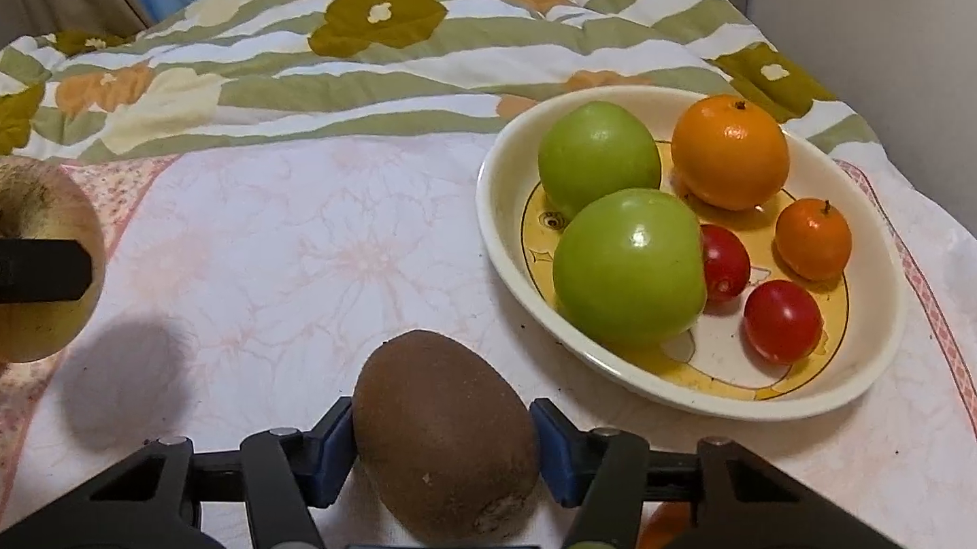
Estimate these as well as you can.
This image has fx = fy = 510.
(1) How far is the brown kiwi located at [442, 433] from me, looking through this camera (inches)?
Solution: 4.5 inches
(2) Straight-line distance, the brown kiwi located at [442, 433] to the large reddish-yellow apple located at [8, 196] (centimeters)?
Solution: 15.4 centimeters
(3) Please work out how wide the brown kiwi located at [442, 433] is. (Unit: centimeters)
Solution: 4.3 centimeters
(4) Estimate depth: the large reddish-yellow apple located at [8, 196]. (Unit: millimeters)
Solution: 118 millimeters
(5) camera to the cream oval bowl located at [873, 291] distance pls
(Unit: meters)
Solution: 0.164 meters
